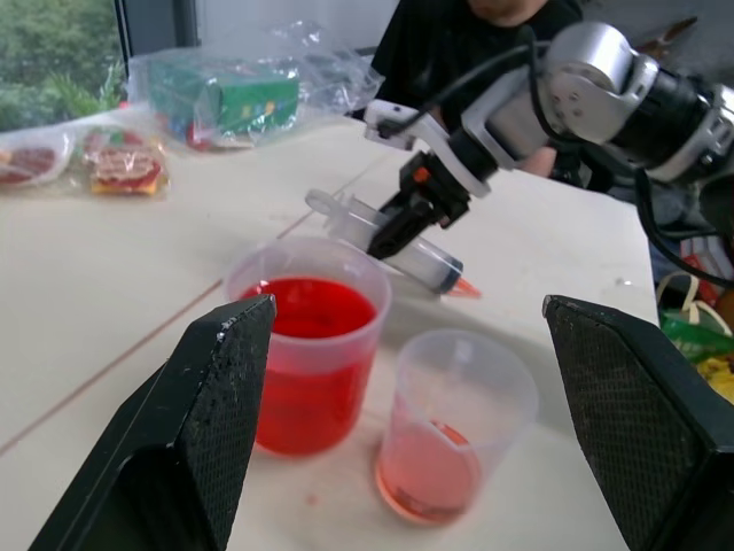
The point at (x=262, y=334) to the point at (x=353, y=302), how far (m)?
0.188m.
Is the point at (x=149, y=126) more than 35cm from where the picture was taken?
Yes.
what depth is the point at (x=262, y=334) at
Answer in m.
0.092m.
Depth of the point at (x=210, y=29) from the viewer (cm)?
93.3cm.
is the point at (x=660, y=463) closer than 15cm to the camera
Yes.
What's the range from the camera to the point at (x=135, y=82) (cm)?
59.1cm.
